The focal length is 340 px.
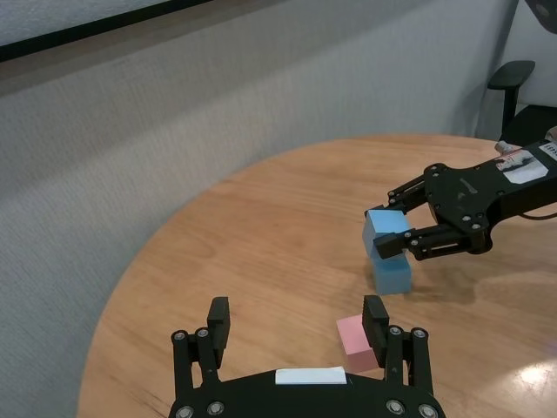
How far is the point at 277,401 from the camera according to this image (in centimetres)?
9.8

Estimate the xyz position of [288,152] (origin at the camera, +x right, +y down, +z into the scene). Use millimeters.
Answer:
(23, -98, 560)

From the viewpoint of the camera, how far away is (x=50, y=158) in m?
0.362

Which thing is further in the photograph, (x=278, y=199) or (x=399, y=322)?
(x=278, y=199)

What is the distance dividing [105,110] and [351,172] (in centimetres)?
32.0

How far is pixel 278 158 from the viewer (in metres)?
0.550

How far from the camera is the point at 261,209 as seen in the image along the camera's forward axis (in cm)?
45.3

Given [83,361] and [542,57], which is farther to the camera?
[542,57]

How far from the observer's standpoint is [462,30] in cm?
93.0

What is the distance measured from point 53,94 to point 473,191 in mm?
398

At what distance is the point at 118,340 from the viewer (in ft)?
1.080

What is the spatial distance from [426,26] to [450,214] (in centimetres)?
74.0

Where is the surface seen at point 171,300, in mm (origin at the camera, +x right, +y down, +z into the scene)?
(-109, 93, 357)

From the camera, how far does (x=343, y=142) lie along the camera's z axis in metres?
0.551

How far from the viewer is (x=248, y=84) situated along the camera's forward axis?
50.8cm

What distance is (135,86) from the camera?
39.8 centimetres

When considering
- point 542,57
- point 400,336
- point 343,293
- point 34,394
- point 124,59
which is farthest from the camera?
point 542,57

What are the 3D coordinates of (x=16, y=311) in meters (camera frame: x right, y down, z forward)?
(-0.297, 0.113, 0.389)

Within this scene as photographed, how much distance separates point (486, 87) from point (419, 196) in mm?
1193

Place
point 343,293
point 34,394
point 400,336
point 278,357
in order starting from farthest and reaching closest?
point 34,394, point 343,293, point 278,357, point 400,336

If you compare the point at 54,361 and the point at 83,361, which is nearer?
the point at 54,361

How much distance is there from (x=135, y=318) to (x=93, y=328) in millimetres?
167

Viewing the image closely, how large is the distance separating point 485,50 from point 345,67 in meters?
0.745
